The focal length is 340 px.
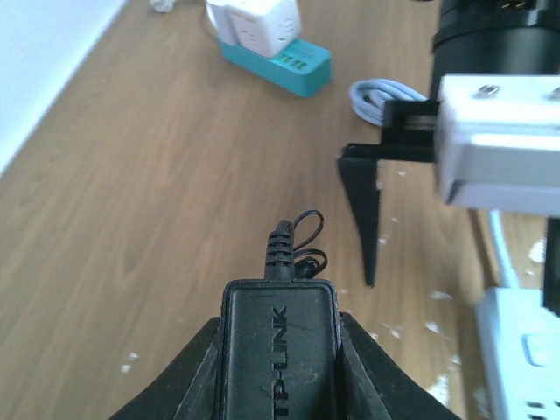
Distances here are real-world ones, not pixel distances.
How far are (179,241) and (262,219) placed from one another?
80 millimetres

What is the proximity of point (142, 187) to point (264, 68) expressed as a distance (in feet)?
0.647

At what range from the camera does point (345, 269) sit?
0.910 ft

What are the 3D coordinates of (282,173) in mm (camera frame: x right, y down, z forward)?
(3, -39, 340)

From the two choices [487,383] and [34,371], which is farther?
[34,371]

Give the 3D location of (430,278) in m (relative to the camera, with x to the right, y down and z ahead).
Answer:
(0.116, 0.050, 0.261)

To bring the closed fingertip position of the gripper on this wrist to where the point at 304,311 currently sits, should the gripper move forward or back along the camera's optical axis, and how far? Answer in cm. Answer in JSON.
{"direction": "back", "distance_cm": 1.8}

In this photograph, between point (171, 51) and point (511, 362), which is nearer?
point (511, 362)

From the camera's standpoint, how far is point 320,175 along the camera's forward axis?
1.083ft

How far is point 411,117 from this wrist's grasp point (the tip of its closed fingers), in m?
0.122

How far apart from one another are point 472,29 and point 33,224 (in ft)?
1.374

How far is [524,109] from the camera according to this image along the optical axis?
0.091 meters

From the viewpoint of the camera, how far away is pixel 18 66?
44.8 centimetres

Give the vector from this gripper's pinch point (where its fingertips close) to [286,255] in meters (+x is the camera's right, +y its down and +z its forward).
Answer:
(0.001, -0.023, 0.000)

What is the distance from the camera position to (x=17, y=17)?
0.443 m

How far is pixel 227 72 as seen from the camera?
1.448ft

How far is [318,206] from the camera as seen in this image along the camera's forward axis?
1.026 feet

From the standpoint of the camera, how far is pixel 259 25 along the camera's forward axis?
352mm

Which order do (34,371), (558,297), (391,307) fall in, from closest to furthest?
(558,297)
(391,307)
(34,371)

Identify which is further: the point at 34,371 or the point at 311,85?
the point at 311,85

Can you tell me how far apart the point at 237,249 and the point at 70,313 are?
6.21 inches

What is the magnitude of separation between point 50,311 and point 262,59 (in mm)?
337

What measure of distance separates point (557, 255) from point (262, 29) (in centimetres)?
32.3

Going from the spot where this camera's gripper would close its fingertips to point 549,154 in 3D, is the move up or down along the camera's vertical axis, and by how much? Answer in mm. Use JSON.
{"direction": "up", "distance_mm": 50}

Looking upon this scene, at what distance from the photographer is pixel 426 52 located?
15.54 inches

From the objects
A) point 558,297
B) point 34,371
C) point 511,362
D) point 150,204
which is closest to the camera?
point 558,297

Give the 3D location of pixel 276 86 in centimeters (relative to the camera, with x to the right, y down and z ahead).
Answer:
(-0.3, -15.3, 41.0)
